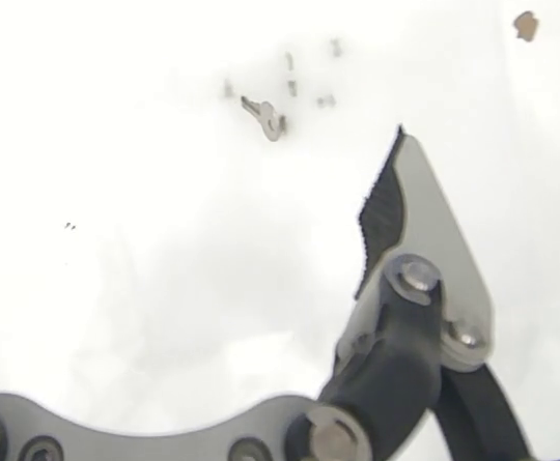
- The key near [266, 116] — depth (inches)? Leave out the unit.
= 10.0
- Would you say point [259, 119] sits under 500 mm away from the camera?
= Yes.
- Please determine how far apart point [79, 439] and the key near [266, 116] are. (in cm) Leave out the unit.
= 20.8
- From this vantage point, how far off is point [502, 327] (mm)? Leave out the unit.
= 306
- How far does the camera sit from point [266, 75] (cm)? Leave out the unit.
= 24.7
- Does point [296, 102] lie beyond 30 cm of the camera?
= No.
